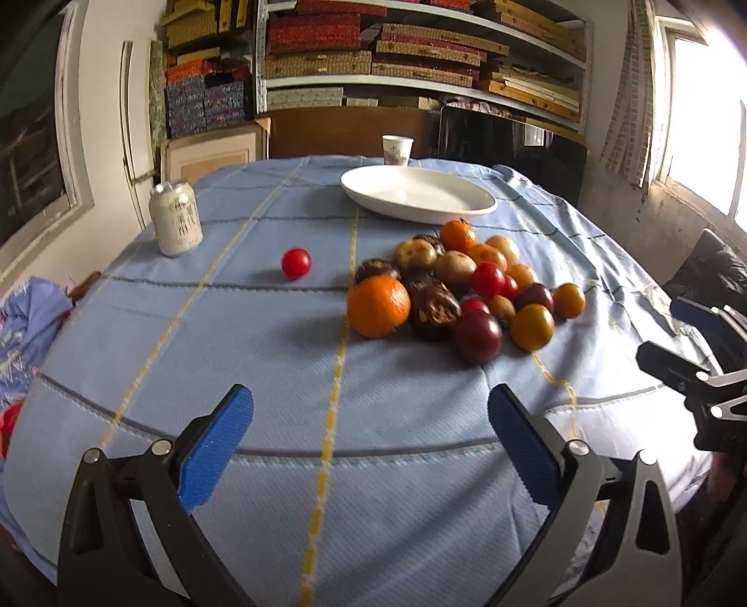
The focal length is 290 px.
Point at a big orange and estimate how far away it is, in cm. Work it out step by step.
Location: (377, 305)
Edge pixels: (347, 307), (410, 307)
Size in pixels = 410 - 347 = 63 px
Physical size ≈ 4.5 cm
Distance from the camera = focal length * physical size / size in pixels = 290 * 4.5 / 63 = 20.7 cm
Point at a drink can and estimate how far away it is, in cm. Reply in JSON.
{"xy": [175, 218], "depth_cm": 27.9}
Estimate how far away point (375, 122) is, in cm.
122.7
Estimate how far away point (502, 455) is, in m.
0.127
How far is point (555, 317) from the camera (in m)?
0.250
